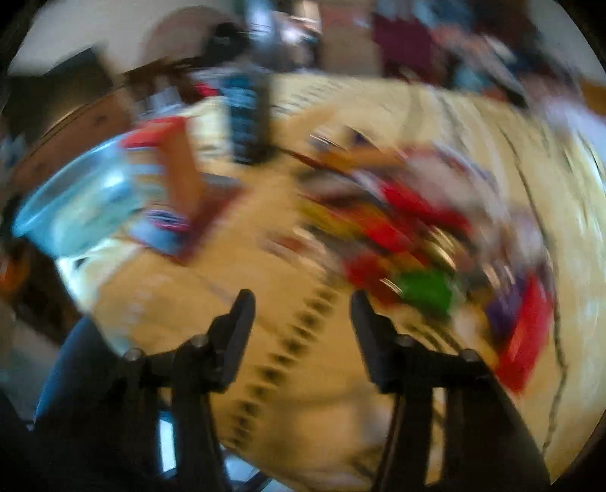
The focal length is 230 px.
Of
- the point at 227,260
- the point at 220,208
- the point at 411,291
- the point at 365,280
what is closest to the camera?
the point at 411,291

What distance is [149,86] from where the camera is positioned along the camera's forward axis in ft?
4.089

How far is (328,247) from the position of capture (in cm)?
27.8

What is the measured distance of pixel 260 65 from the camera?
182.1 centimetres

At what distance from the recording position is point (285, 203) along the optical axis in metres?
0.339

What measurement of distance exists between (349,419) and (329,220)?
0.208 meters

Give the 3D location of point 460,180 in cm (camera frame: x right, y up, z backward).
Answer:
(20.5, 7.6, -23.4)

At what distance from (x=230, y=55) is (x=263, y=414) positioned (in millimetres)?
2388

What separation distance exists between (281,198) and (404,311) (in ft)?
0.768

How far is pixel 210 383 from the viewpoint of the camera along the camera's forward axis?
61mm

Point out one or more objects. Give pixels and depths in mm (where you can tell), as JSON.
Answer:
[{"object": "bed", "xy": [257, 214], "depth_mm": 329}, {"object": "clear blue tub", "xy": [79, 201]}]

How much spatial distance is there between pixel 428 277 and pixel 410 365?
0.162 meters

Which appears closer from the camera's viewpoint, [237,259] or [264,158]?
[237,259]

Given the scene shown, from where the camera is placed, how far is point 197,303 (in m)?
0.240

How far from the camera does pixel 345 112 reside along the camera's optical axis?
1.990 feet

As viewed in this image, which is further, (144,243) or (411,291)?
(144,243)

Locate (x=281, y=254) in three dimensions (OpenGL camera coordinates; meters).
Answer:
(-0.019, -0.016, -0.278)

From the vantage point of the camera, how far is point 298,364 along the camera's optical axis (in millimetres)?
189
